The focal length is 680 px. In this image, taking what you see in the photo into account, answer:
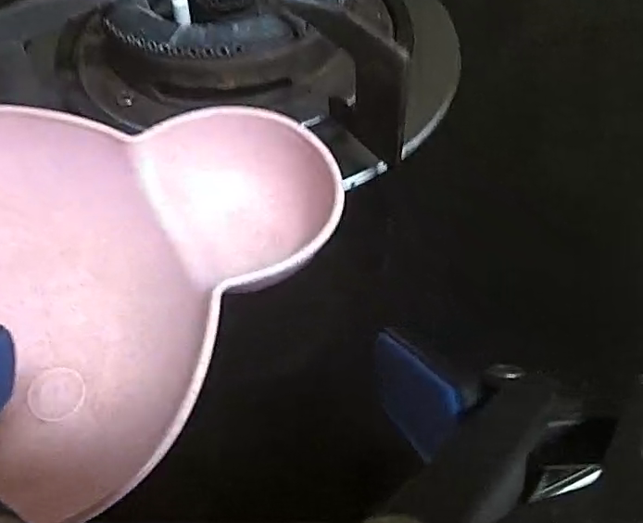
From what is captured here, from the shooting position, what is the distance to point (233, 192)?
22.0 cm

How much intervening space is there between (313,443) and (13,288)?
0.372ft

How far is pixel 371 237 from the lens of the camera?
0.786 ft

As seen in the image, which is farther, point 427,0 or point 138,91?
point 427,0

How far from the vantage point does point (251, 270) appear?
19.4cm

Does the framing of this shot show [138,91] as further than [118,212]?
Yes

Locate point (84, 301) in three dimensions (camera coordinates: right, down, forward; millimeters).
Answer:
(-76, 14, 214)

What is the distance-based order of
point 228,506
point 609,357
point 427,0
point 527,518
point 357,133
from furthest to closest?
point 427,0, point 357,133, point 609,357, point 228,506, point 527,518

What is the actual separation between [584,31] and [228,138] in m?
0.196

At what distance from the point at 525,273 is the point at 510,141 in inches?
2.46

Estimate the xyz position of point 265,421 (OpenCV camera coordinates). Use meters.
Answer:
(-0.016, 0.048, 0.203)

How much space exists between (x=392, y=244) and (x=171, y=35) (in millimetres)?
113

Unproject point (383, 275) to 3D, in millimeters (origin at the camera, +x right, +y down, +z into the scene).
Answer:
(21, 5, 231)

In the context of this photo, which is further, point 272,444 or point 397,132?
point 397,132

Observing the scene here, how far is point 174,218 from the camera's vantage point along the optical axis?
8.61 inches

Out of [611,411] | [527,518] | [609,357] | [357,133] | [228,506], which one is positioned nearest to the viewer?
[527,518]

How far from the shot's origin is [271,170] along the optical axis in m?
0.218

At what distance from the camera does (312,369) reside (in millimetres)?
212

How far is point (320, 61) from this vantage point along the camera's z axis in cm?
26.2

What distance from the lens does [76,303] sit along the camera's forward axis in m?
0.214

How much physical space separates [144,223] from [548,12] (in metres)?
0.228

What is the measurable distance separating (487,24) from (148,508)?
25.7 cm

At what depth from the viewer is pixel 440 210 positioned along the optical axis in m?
0.247
